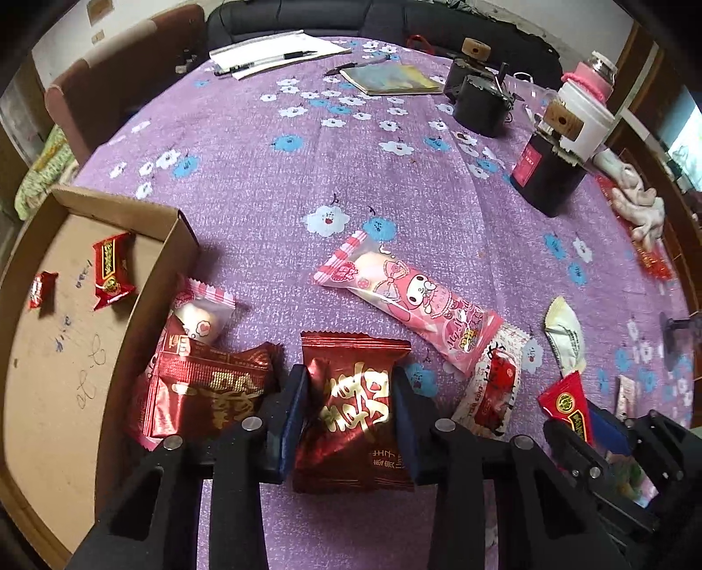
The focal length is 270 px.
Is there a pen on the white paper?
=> Yes, a pen is lying on the white paper.
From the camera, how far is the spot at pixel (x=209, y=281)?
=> 5.5 inches
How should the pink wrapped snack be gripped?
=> Gently, to avoid crushing it.
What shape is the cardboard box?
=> The cardboard box is rectangular with low sides.
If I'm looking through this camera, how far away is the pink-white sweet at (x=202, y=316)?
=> 4.6 inches
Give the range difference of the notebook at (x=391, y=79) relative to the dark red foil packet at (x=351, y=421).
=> 5.5 inches
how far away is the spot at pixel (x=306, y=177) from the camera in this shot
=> 6.7 inches
